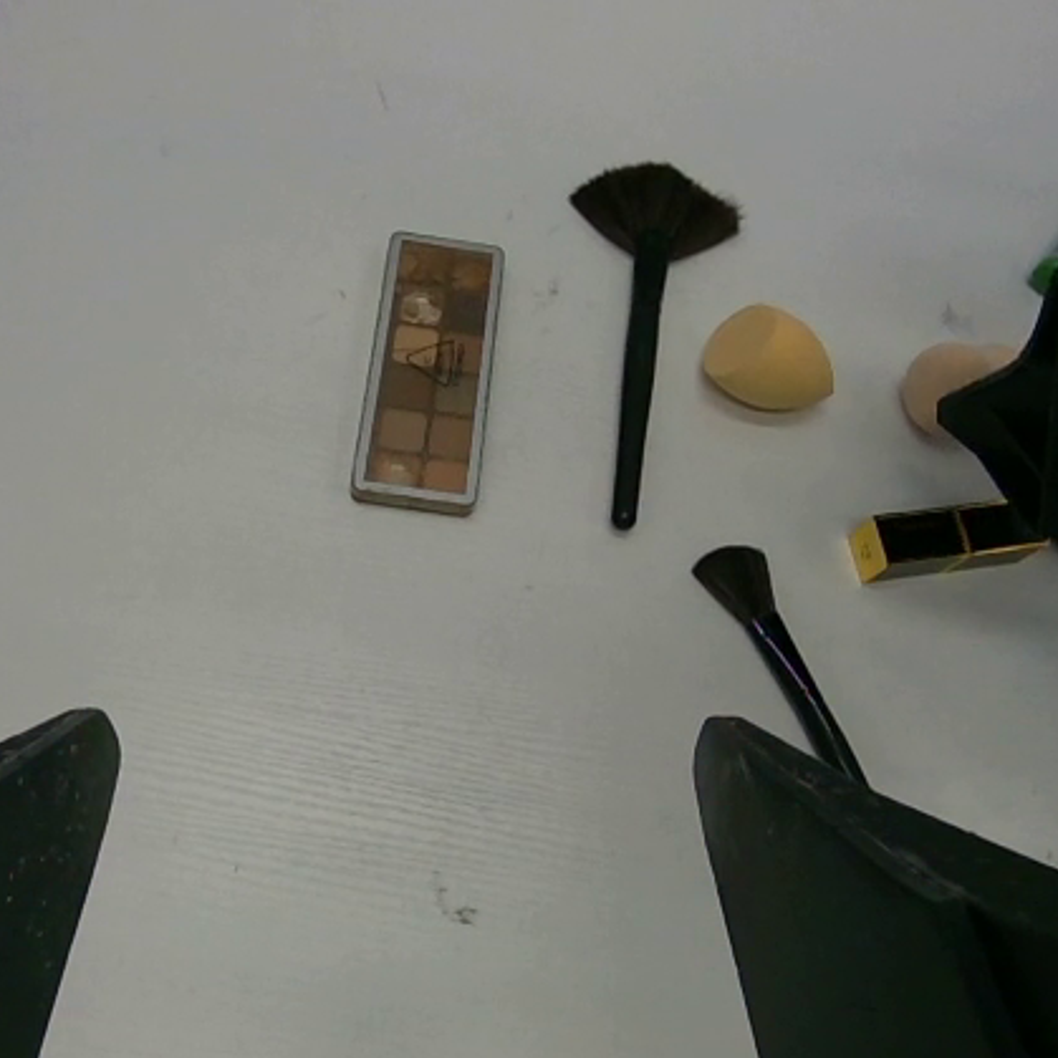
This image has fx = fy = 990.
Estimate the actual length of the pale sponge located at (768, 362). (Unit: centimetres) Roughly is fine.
6 cm
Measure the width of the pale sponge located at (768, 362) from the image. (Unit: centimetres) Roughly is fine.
4 cm
